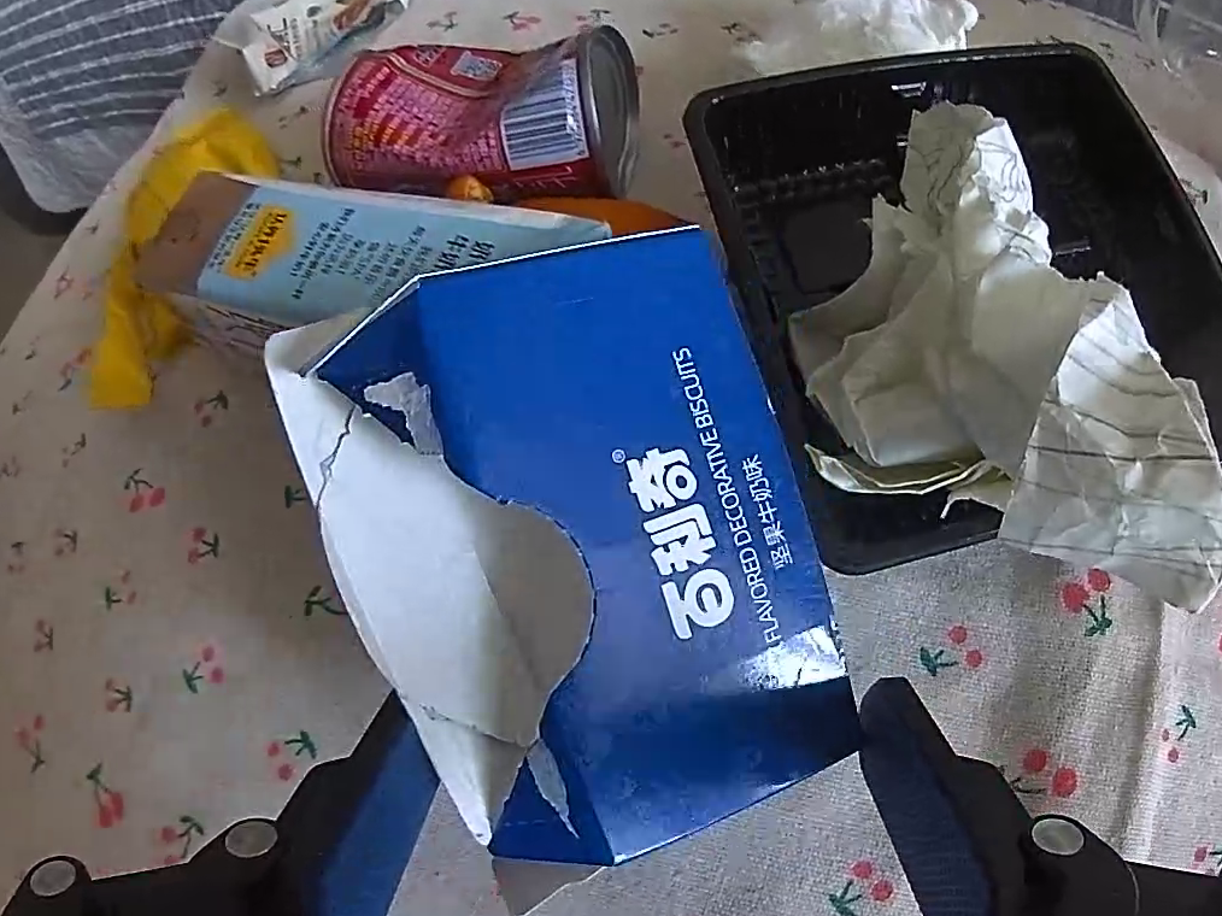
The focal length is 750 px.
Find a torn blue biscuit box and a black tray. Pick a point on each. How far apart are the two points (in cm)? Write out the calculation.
Torn blue biscuit box: pixel (593, 394), depth ≈ 10.2 cm
Black tray: pixel (794, 154), depth ≈ 16.3 cm
Difference in the image plane ≈ 8.0 cm
Depth difference = 16.3 - 10.2 = 6.1 cm
Straight-line distance = √(difference in the image plane² + depth difference²) = √(8.0² + 6.1²) = 10.1 cm
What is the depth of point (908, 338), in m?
0.11
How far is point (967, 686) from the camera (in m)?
0.14
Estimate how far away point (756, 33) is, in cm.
23.5
